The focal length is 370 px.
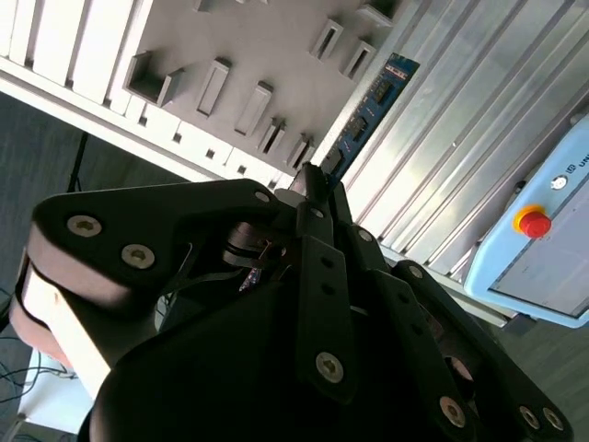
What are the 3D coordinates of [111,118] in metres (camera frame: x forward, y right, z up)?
(0.394, -0.198, 0.109)

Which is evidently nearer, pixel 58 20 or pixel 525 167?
pixel 58 20

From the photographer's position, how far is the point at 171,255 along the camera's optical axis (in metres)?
0.079

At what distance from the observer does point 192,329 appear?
2.73 inches

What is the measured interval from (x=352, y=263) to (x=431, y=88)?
0.328 m

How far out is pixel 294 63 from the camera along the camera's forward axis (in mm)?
363

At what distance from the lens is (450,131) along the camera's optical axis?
0.405m

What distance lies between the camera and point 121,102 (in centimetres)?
38.6

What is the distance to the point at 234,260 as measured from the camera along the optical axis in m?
0.112

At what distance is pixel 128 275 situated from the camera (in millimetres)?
69

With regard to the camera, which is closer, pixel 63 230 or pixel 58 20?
pixel 63 230

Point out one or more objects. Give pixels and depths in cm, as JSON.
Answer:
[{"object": "red button", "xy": [534, 222], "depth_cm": 39.7}]

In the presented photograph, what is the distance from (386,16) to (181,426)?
1.165ft

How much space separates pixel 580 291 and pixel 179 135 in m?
0.554

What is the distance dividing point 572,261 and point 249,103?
17.40 inches

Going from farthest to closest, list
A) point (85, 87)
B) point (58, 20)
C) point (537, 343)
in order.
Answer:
point (537, 343)
point (85, 87)
point (58, 20)

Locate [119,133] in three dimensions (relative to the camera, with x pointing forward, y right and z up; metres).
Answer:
(0.403, -0.194, 0.095)

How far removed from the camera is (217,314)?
0.246ft
